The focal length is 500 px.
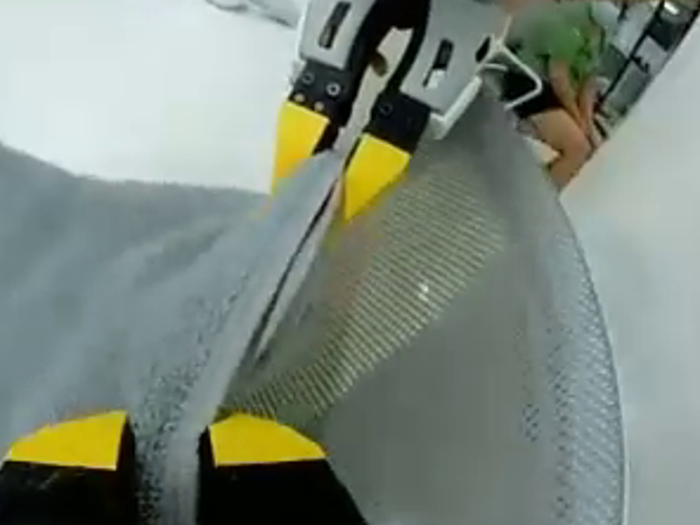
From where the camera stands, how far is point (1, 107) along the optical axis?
292 mm

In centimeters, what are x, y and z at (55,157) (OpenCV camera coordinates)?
(-19.7, -6.9, 29.2)

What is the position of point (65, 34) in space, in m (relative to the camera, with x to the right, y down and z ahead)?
(-0.260, -0.215, 0.381)

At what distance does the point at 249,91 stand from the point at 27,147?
235mm

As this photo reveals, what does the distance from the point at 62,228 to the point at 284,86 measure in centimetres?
31.5

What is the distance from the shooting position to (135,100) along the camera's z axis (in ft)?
1.220

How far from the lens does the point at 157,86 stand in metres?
0.398

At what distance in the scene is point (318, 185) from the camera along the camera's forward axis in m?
0.170

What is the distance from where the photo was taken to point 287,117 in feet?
0.612

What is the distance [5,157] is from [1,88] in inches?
3.89

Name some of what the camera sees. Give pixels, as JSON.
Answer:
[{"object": "chair", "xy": [464, 367]}]

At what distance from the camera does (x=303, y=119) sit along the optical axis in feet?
0.612

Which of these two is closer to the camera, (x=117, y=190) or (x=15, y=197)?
(x=15, y=197)

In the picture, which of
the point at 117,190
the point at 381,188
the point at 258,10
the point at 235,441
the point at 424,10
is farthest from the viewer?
the point at 258,10

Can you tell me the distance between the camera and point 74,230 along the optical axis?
25.0 centimetres

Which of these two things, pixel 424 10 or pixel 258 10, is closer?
pixel 424 10

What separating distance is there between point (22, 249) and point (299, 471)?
0.721 ft

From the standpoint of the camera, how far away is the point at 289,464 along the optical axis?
8.9 centimetres
